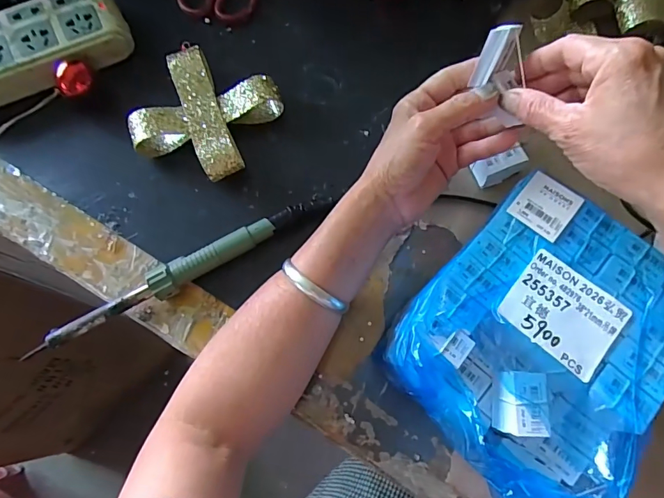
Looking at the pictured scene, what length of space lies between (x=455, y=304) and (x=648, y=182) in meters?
0.125

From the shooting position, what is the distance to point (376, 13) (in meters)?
0.455

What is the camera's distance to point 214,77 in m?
0.418

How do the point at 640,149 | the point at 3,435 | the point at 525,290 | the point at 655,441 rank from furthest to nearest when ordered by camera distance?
the point at 3,435
the point at 655,441
the point at 525,290
the point at 640,149

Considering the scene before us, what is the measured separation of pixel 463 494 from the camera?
1.057 feet

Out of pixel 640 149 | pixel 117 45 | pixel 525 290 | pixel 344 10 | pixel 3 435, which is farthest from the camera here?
pixel 3 435

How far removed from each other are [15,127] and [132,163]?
4.32 inches

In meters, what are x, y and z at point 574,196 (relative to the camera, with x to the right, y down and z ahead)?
(0.173, -0.037, 0.313)

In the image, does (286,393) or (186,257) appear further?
(186,257)

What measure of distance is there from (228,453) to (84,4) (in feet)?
1.363

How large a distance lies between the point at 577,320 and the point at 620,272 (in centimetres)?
4.8

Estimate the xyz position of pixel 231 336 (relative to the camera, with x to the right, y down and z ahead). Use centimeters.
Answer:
(-7.0, 6.1, 30.0)

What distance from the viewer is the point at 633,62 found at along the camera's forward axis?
0.783 feet

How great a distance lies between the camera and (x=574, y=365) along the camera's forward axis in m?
0.275

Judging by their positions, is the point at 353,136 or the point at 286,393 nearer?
the point at 286,393

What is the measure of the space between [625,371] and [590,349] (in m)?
0.025

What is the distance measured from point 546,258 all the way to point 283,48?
0.318 m

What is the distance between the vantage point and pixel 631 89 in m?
0.238

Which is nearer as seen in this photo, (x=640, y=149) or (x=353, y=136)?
(x=640, y=149)

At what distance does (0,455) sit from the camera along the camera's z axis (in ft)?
2.362

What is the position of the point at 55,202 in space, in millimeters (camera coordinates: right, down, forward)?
(-247, -42, 386)

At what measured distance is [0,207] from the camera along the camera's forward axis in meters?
0.383

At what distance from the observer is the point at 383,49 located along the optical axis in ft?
1.462
